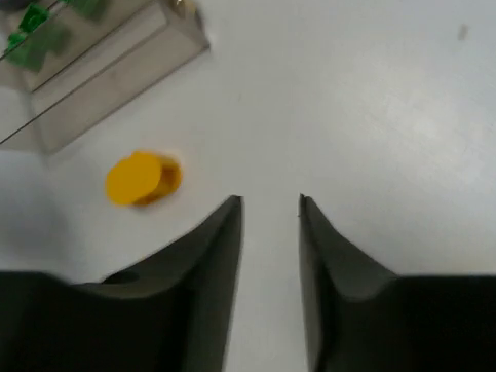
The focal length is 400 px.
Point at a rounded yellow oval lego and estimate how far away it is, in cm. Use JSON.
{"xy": [139, 178], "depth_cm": 35.2}
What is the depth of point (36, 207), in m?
0.434
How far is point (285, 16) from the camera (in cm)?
35.4
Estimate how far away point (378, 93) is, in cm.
32.0
